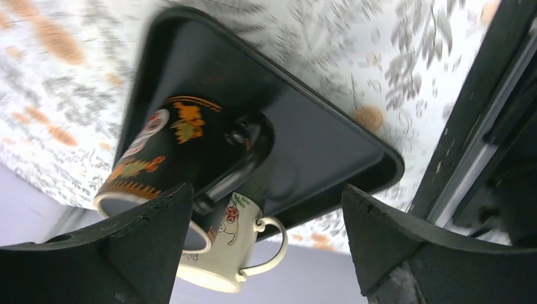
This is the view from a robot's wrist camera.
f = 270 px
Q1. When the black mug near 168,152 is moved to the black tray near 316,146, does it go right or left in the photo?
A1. right

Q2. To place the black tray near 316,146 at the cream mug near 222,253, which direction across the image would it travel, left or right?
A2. left

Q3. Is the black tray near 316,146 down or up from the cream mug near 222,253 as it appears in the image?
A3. up

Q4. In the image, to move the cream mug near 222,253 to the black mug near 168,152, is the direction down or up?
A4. up

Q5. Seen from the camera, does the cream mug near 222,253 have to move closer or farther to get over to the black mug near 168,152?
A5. closer

